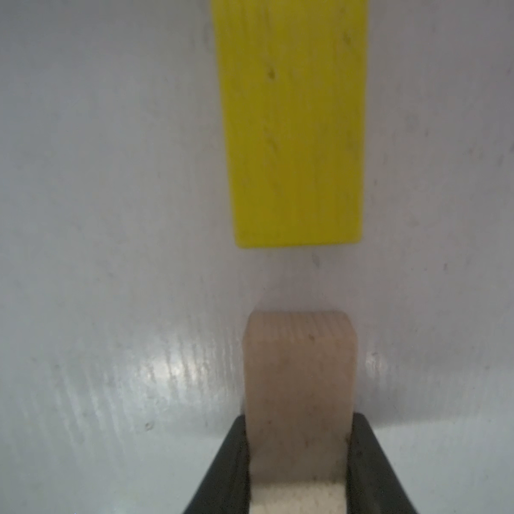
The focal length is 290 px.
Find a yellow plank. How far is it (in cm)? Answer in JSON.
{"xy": [297, 124], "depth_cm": 6.0}
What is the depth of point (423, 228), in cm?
7.8
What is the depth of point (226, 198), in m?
0.073
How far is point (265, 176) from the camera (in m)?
0.063
